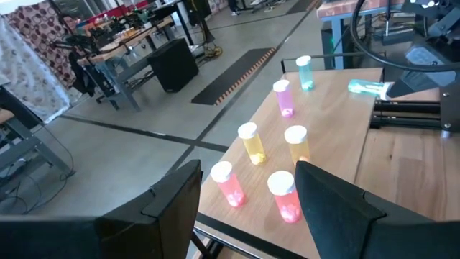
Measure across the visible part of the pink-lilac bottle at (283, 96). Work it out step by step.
Physical size ≈ 6.6 cm
Endpoints: (280, 80), (287, 117)
Size in the image = √((287 - 280)² + (117 - 80)²) = 38 px
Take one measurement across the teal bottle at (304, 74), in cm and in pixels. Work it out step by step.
Physical size ≈ 6.5 cm
Endpoints: (302, 56), (307, 90)
Size in the image = √((307 - 302)² + (90 - 56)²) = 34 px
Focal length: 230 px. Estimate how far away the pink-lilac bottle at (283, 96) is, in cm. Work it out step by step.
Distance = focal length × physical size / size in the image = 230 × 6.6 / 38 = 39.9 cm
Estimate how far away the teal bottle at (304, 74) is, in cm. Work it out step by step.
Distance = focal length × physical size / size in the image = 230 × 6.5 / 34 = 44.0 cm
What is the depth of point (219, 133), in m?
2.235
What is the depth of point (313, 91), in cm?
44.5
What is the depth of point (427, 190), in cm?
37.7
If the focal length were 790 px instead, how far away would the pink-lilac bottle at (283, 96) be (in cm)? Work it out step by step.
Distance = focal length × physical size / size in the image = 790 × 6.6 / 38 = 137.2 cm
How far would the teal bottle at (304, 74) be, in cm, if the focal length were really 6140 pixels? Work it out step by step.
Distance = focal length × physical size / size in the image = 6140 × 6.5 / 34 = 1173.8 cm
